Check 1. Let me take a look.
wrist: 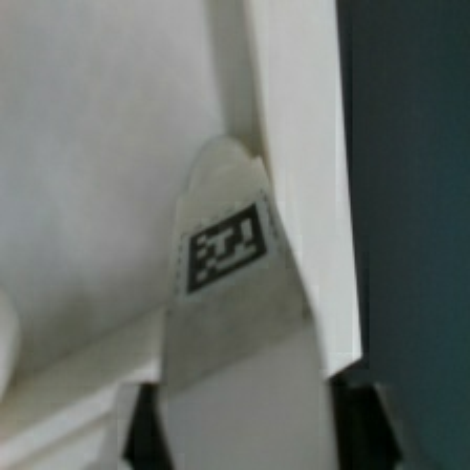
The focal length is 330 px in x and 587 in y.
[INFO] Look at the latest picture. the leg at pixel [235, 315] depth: 6.8 cm
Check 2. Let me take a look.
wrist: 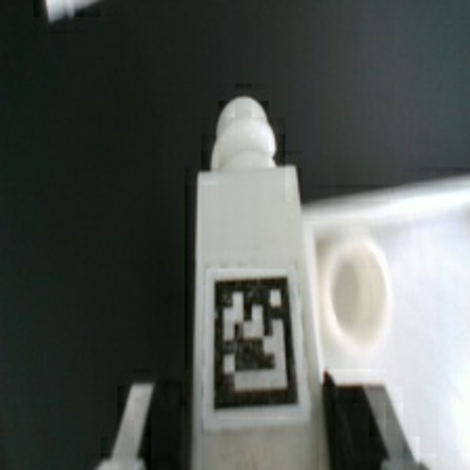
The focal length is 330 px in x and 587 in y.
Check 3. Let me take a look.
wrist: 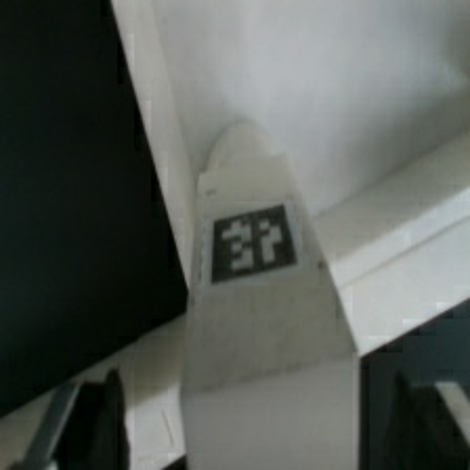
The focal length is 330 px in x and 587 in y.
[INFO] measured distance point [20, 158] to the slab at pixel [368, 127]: 14.6 cm
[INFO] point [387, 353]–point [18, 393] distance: 18.6 cm
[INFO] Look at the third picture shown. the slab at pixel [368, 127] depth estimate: 14.1 cm
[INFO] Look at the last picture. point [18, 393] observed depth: 16.5 cm
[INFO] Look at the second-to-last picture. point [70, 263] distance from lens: 17.7 cm
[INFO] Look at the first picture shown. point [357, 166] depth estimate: 15.2 cm
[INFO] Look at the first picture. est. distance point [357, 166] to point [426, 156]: 3.3 cm
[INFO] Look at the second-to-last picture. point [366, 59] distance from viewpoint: 19.3 cm
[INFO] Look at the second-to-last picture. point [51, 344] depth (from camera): 17.4 cm
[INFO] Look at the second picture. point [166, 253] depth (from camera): 18.0 cm
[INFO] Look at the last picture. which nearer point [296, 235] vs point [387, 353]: Point [296, 235]
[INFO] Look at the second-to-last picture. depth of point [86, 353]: 17.5 cm
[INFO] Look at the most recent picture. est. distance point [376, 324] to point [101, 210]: 11.8 cm
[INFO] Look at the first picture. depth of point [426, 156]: 15.5 cm
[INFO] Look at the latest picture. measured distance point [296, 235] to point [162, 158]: 5.4 cm
